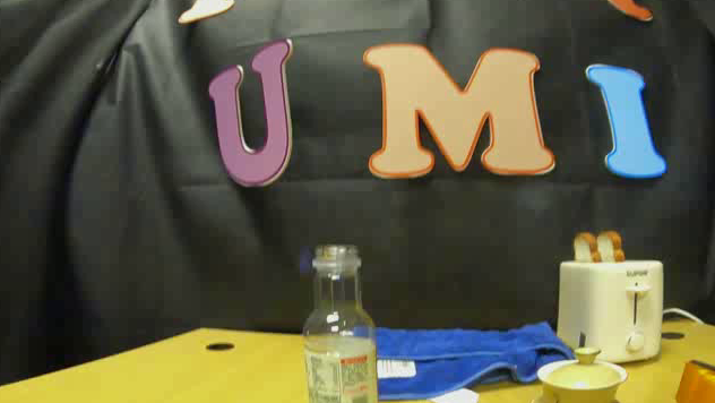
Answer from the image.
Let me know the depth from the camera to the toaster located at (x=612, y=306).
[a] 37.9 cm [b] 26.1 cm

a

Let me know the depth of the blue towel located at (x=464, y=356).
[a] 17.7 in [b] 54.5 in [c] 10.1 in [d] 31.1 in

a

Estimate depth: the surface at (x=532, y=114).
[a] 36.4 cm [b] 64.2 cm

b

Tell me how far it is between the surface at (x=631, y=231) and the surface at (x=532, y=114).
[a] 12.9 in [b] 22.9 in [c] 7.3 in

a

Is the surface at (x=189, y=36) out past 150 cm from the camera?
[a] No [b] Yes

a

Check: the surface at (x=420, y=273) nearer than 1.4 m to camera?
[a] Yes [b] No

a

